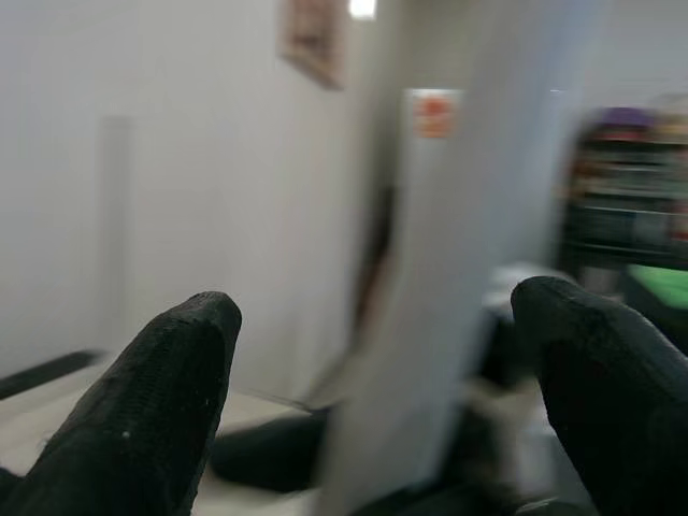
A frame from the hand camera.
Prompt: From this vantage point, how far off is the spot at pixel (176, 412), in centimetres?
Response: 6.7cm.

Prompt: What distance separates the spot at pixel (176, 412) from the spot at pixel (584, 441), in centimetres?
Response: 6.7cm.

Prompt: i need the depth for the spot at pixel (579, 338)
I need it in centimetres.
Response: 7.5cm.

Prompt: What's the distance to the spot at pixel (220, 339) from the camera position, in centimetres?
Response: 8.1cm.

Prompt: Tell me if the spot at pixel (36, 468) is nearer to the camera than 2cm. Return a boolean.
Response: False

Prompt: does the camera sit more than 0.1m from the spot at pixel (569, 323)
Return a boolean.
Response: False

